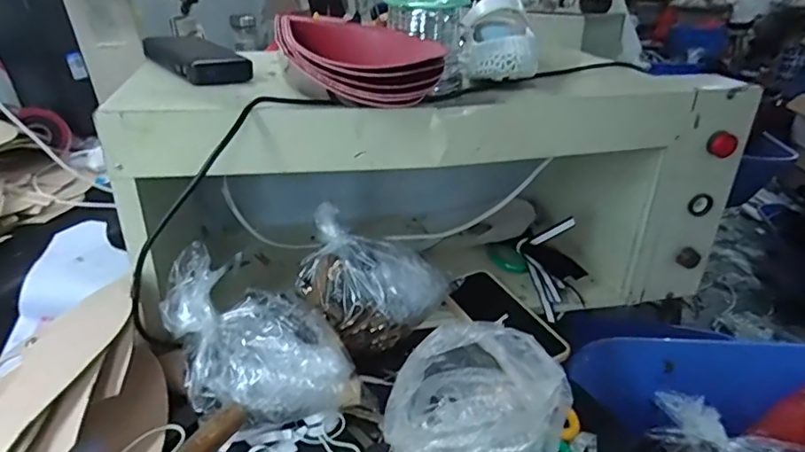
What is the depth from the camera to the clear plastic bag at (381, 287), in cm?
58.4
